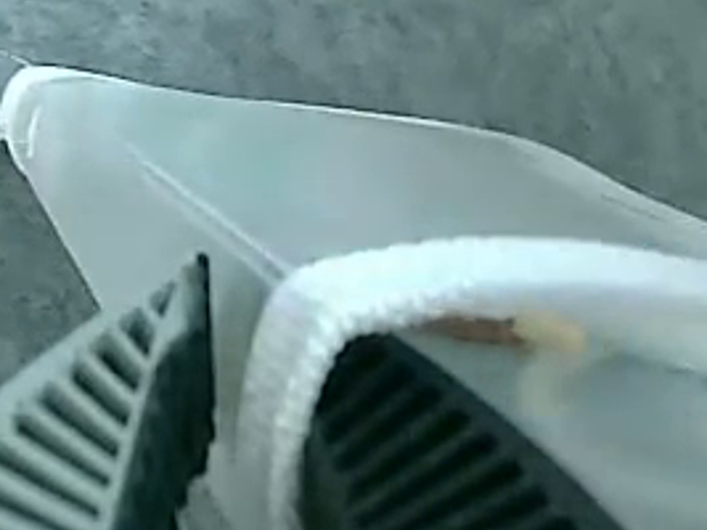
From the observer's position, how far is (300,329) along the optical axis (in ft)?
0.36

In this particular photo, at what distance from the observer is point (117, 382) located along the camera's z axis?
111 millimetres

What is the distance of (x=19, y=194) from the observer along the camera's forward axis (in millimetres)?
287

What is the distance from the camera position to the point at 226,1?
303mm

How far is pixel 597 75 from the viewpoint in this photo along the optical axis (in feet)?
1.11

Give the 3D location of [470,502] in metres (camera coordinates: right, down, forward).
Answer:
(0.009, 0.019, 0.096)

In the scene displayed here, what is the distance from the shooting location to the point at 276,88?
1.011ft

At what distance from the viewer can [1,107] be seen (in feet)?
0.92

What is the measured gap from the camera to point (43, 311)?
0.29 meters

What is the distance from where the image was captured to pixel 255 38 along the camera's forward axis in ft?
1.00

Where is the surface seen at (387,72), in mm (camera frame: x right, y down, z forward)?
(9, -52, 319)

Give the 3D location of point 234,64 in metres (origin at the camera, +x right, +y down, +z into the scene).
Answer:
(-0.031, -0.051, 0.304)
